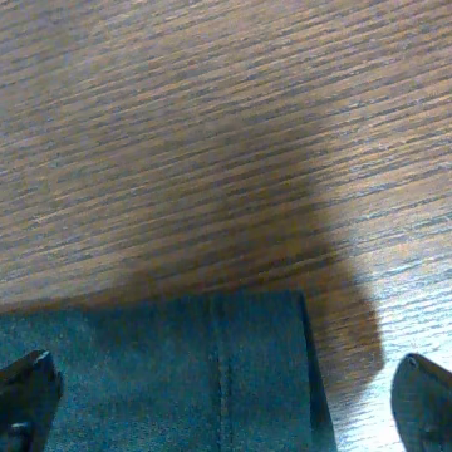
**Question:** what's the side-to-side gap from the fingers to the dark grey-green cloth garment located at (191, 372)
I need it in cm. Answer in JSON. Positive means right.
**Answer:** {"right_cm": -0.9}

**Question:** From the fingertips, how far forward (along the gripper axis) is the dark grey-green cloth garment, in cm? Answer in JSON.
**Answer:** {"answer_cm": 0.9}

